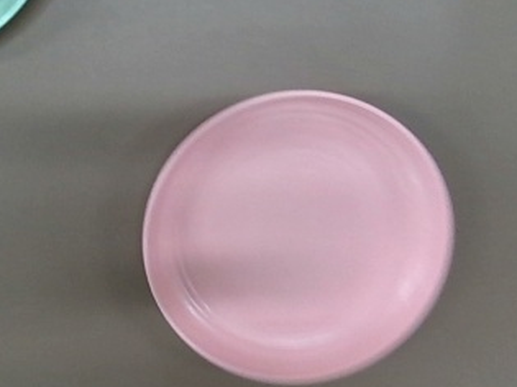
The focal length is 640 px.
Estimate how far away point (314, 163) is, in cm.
41.0
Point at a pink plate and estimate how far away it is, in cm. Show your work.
Location: (299, 235)
Endpoints: (143, 237), (453, 237)
Apparent size = 453 - 143 = 310 px
True size ~ 19.9 cm
Depth = focal length * true size / apparent size = 640 * 19.9 / 310 = 41.1 cm
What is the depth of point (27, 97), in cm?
39.6
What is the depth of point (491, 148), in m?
0.418
